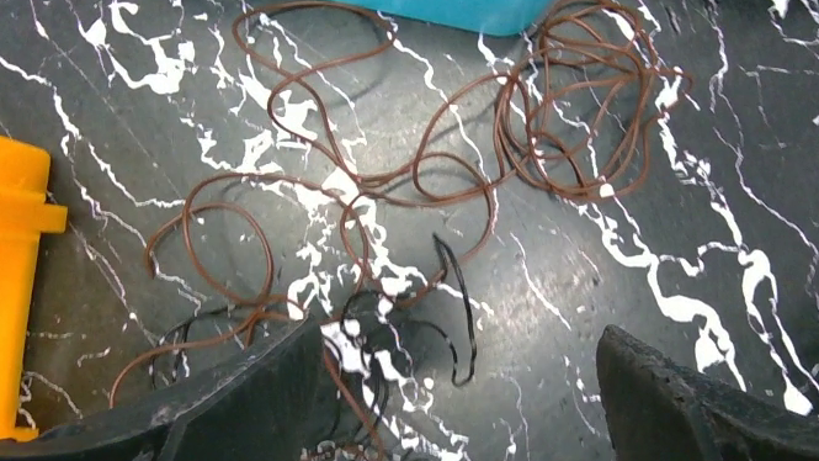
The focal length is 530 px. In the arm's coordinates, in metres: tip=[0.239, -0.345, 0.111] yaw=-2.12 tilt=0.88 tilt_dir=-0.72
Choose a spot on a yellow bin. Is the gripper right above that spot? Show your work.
Yellow bin: at (3, 216)
Spot straight below the gripper: (415, 307)
Offset right in the image ≈ -0.139 m
Offset up in the image ≈ 0.035 m
Image right, in the arm's axes = (cos(yaw), sin(yaw)) = (cos(-2.12), sin(-2.12)) = (-0.522, -0.853)
Image up, in the arm's axes = (-sin(yaw), cos(yaw)) = (0.853, -0.522)
Move = offset right × image right + offset up × image up = -0.139 × (-0.522, -0.853) + 0.035 × (0.853, -0.522) = (0.102, 0.100) m
Target = tip + move = (0.239, -0.345) + (0.102, 0.100) = (0.341, -0.245) m
Length of the move = √(0.102² + 0.100²) = 0.143 m
Lined up (within 0.02 m)? 0.143 ≥ 0.02, so no
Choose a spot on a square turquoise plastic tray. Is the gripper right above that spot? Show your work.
Square turquoise plastic tray: at (485, 0)
Spot straight below the gripper: (415, 307)
Offset right in the image ≈ 0.023 m
Offset up in the image ≈ 0.125 m
Image right, in the arm's axes = (cos(yaw), sin(yaw)) = (cos(-2.12), sin(-2.12)) = (-0.522, -0.853)
Image up, in the arm's axes = (-sin(yaw), cos(yaw)) = (0.853, -0.522)
Move = offset right × image right + offset up × image up = 0.023 × (-0.522, -0.853) + 0.125 × (0.853, -0.522) = (0.095, -0.085) m
Target = tip + move = (0.239, -0.345) + (0.095, -0.085) = (0.334, -0.430) m
Length of the move = √(0.095² + (-0.085)²) = 0.127 m
Lined up (within 0.02 m)? 0.127 ≥ 0.02, so no
